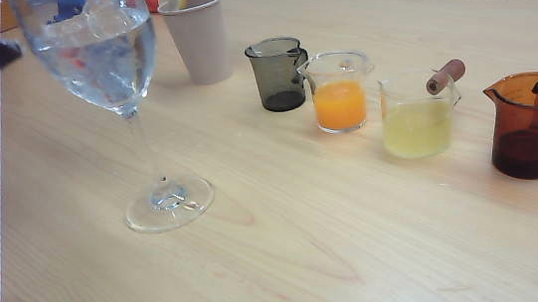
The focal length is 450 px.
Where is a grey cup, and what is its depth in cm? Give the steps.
Location: (278, 75)
Edges: (270, 38), (295, 109)
Size in the image = √((295 - 270)² + (109 - 38)²) = 75 px
True size ≈ 8.4 cm
Depth = focal length · true size / size in the image = 450 · 8.4 / 75 = 50.4 cm
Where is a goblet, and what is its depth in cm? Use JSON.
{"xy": [95, 49], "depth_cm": 27.6}
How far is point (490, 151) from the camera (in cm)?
37.6
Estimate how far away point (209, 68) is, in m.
0.565
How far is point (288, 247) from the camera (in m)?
0.320
